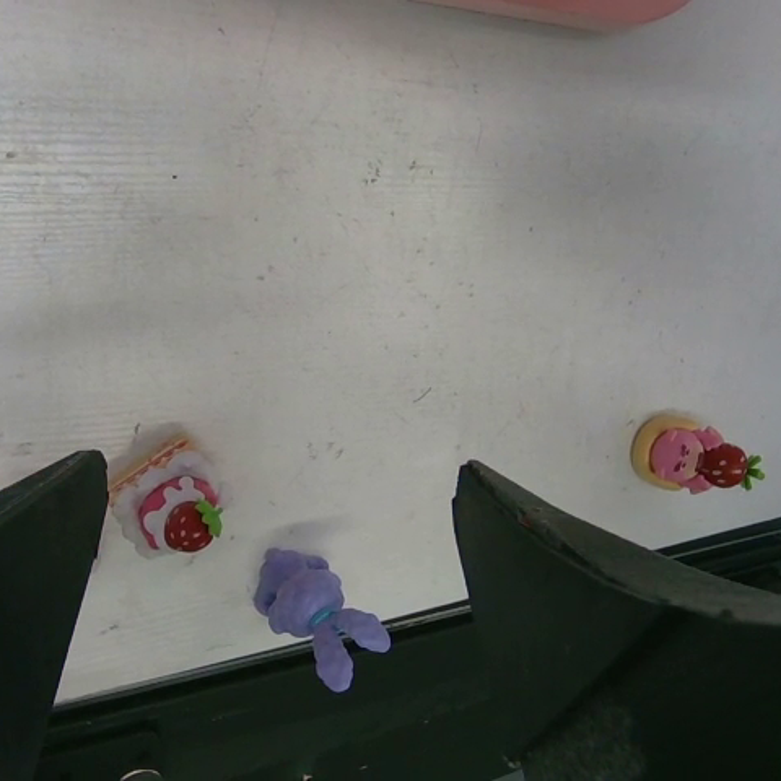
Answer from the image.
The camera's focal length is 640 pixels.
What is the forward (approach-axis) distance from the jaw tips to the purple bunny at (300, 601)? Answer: ~41 mm
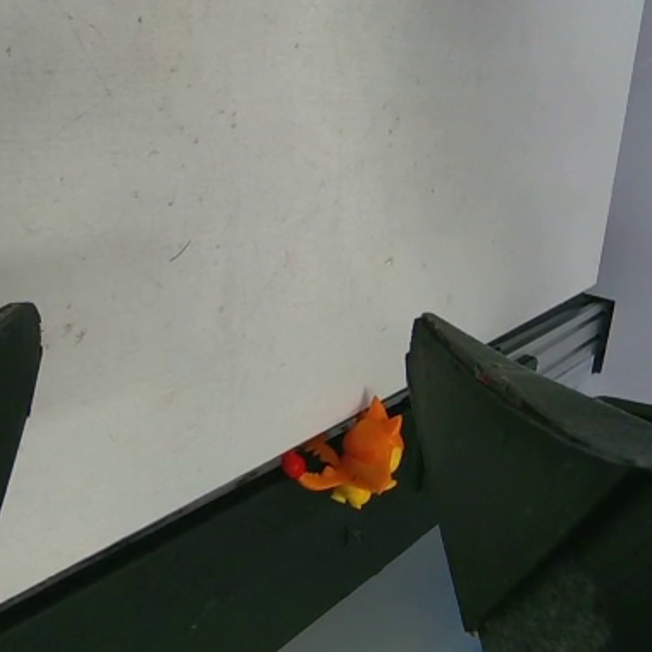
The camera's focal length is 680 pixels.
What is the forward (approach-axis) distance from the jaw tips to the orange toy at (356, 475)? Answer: ~80 mm
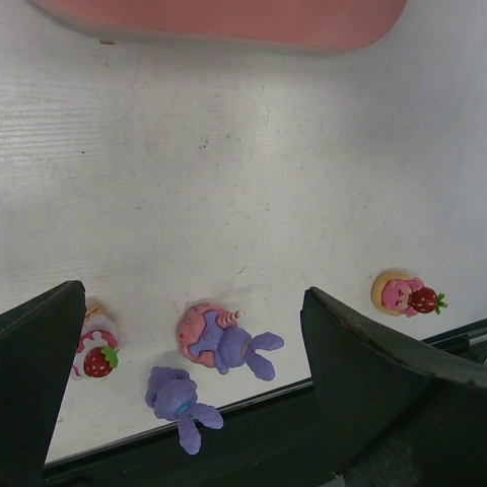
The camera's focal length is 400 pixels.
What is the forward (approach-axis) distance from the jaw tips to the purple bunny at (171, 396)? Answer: ~32 mm
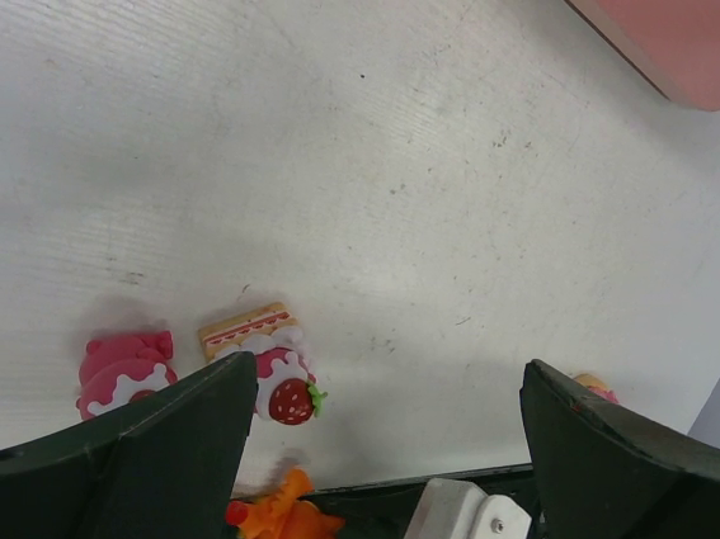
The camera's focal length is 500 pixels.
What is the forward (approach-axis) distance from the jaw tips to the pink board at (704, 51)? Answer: ~277 mm
